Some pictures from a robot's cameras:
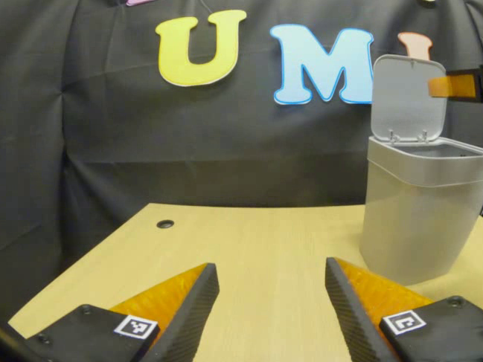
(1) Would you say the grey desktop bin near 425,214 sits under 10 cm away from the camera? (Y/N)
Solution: N
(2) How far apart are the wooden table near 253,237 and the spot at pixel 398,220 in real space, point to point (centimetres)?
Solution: 39.4 cm
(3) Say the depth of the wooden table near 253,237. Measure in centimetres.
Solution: 64.2 cm
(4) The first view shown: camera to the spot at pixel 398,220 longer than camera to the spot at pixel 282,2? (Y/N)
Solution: N
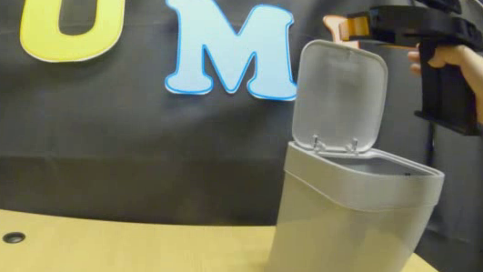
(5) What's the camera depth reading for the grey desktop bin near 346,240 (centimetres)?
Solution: 35.1 cm
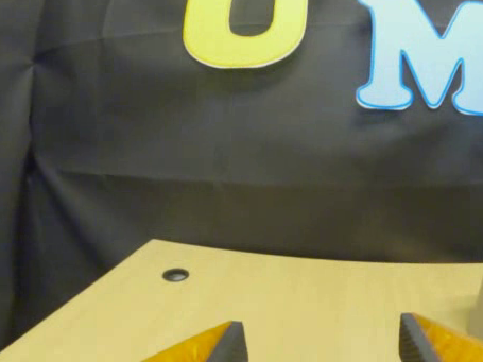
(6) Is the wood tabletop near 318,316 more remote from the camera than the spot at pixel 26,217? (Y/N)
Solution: N
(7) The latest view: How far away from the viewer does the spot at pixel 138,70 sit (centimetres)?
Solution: 77.3 cm
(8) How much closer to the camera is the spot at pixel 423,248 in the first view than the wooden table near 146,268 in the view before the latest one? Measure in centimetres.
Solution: 18.8 cm
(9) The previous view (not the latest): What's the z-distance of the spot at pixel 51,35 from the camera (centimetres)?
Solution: 60.7 cm
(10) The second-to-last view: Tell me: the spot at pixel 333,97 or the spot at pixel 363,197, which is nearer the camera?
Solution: The spot at pixel 363,197
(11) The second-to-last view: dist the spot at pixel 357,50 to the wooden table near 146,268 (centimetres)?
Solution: 63.1 cm
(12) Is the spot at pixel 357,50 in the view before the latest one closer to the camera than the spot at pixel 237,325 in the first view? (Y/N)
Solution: N
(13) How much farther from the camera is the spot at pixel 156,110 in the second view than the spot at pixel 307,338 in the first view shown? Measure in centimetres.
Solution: 41.6 cm
